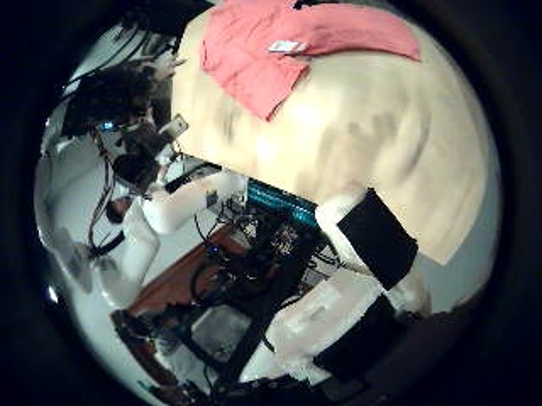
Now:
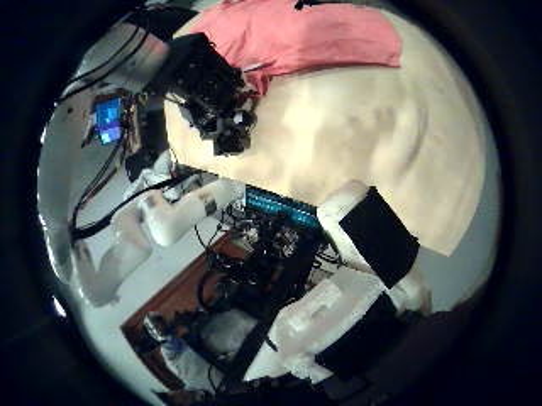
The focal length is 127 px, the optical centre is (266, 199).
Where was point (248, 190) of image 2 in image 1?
[250, 184]
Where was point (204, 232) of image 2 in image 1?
[203, 223]
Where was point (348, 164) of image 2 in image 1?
[352, 165]
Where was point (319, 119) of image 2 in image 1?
[327, 118]
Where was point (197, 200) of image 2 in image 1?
[198, 190]
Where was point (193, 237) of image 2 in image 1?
[192, 227]
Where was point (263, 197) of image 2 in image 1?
[265, 192]
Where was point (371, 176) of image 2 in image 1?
[373, 177]
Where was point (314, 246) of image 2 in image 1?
[312, 245]
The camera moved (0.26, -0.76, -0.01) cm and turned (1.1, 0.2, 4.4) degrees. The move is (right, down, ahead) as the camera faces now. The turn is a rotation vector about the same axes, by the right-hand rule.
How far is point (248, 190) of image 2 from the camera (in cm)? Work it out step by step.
In image 1: (250, 184)
Lens distortion: small
Corrected for the turn = (250, 184) rotated by (-1.1, -0.2, -4.4) degrees = (249, 188)
Parallax in y = 188 - 190 = -2 px, too small to triangulate
Estimated depth ≈ 45.9 cm
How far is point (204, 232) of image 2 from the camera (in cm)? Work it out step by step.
In image 1: (203, 223)
Lens distortion: too large to triangulate
Estimated depth ≈ 182.9 cm
